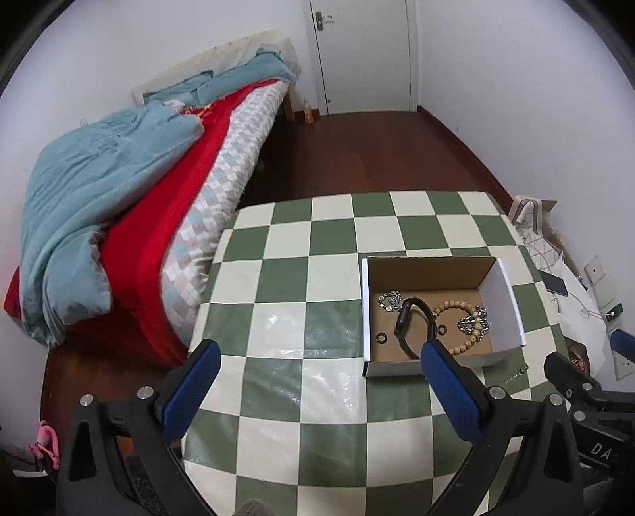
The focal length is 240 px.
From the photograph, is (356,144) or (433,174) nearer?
(433,174)

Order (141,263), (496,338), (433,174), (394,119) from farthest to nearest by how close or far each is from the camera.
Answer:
(394,119) > (433,174) > (141,263) > (496,338)

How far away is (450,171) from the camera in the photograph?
48.56 inches

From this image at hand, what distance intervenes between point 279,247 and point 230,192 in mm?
275

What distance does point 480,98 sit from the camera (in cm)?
90.9

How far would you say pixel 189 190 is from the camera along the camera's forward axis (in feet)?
1.650

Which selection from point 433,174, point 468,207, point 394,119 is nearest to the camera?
point 468,207

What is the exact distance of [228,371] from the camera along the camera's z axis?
0.287m

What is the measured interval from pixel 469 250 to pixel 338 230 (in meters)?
0.226

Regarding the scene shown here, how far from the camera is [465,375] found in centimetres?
7.3

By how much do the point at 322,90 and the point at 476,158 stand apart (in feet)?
4.700

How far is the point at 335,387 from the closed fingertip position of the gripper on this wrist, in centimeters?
16.9

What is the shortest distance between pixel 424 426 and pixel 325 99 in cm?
236.2

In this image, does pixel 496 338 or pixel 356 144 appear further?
pixel 356 144

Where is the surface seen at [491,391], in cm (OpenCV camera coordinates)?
(5.9, 4.2, 6.1)

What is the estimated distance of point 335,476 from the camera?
0.644ft

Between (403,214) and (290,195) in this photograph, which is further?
(290,195)

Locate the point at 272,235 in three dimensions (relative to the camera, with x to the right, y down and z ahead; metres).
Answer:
(-0.082, -0.059, 0.423)

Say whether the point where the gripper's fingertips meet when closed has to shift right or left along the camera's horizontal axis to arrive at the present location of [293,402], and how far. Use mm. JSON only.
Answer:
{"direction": "left", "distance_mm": 30}

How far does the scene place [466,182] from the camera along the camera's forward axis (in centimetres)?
115.6

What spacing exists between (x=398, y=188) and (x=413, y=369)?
1119mm

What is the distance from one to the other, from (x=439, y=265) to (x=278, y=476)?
0.319m

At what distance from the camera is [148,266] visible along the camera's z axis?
0.359 metres

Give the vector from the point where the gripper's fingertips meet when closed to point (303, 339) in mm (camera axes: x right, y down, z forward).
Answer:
(-20, 55, 174)

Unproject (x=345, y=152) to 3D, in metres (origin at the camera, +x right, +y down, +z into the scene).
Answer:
(0.169, -0.762, 1.453)

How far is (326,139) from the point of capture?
160.2 centimetres

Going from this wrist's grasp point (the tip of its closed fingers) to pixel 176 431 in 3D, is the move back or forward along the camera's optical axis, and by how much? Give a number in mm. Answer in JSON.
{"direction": "back", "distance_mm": 72}
